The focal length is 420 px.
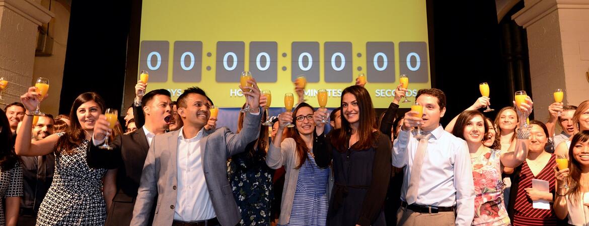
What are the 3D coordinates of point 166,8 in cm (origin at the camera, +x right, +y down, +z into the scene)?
(-195, -160, 638)

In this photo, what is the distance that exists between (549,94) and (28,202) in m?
6.12

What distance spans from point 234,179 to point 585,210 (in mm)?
2509

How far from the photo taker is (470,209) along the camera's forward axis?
2.57 m

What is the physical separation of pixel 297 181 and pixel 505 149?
180 cm

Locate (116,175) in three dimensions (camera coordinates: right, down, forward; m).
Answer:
(-1.30, 0.46, 3.04)

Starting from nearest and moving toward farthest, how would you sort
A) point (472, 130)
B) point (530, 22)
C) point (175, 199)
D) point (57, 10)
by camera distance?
point (175, 199) < point (472, 130) < point (530, 22) < point (57, 10)

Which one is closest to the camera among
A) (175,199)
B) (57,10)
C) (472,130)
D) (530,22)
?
(175,199)

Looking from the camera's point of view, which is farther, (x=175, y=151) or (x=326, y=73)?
(x=326, y=73)

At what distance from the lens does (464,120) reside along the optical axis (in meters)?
3.10

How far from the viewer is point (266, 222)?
3301 millimetres

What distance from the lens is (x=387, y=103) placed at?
6191 mm

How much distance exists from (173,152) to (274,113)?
141 inches

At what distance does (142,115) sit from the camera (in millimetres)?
3457

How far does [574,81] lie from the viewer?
17.6 ft

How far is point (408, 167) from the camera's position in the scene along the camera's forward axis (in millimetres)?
2818

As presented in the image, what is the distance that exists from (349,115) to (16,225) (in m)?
2.67

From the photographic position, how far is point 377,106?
6.18 meters

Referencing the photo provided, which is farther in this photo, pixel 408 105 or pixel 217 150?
pixel 408 105

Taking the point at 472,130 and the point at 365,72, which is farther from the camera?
the point at 365,72

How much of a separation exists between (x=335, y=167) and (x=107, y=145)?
1497mm

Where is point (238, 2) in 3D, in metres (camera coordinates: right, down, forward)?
(-0.87, -1.71, 6.42)

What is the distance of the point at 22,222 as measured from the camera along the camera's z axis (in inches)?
133
